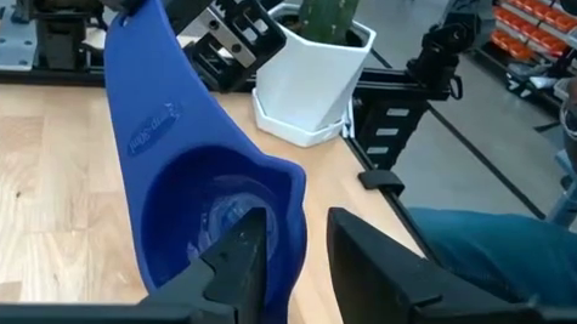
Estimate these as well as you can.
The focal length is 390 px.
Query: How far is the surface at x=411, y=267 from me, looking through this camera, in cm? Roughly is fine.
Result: Its depth is about 7 cm.
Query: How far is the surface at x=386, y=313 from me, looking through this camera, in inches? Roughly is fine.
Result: About 3 in.
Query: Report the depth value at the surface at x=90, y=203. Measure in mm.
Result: 351 mm.
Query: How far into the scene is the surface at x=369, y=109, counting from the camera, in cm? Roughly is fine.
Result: Somewhere near 69 cm.
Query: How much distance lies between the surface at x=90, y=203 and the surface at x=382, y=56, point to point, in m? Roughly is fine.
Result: The distance is about 2.82 m.
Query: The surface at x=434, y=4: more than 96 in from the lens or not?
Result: yes
